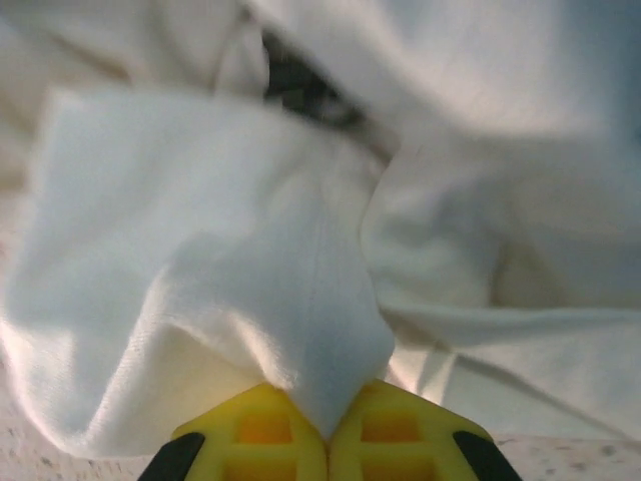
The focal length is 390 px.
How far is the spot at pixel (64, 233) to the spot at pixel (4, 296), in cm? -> 1.9 centimetres
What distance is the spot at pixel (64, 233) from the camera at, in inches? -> 3.9 inches
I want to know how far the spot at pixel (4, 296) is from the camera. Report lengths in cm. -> 9.3 centimetres
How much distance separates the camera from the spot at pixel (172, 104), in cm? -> 10.4 centimetres
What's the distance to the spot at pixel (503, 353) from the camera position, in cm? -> 12.2 centimetres
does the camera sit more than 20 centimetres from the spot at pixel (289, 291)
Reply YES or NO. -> NO
